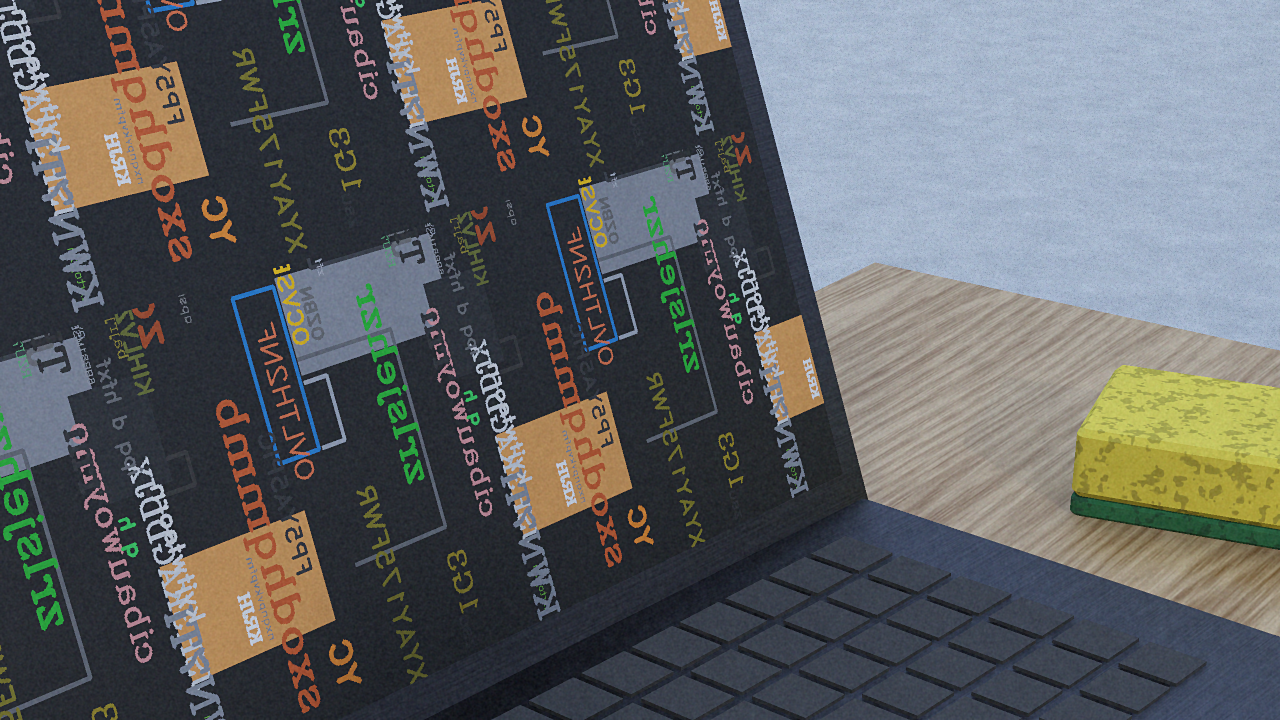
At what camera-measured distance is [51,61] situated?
500 millimetres

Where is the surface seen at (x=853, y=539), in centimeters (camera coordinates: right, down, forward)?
(5.9, 5.0, 65.3)

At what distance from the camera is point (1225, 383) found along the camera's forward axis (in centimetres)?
73.5

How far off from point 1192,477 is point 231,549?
11.91 inches

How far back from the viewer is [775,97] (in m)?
3.846

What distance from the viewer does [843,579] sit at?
0.629 metres

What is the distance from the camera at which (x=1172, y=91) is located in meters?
3.952

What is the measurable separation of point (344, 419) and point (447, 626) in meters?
0.057

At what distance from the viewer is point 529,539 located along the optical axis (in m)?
0.584

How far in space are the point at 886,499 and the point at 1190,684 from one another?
0.498ft

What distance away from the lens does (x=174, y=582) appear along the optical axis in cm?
50.7

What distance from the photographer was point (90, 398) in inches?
19.58

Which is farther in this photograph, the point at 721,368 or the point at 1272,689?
the point at 721,368

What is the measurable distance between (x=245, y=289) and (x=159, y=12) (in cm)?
6.4

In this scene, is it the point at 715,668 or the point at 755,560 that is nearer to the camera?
the point at 715,668

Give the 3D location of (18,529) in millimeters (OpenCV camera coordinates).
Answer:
(-127, 35, 481)

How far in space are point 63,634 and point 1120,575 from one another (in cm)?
31.3

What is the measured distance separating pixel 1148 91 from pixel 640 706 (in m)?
3.535

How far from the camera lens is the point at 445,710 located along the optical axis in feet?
1.830

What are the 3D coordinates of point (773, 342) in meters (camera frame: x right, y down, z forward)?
(0.038, -0.005, 0.662)

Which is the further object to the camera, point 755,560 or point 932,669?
point 755,560
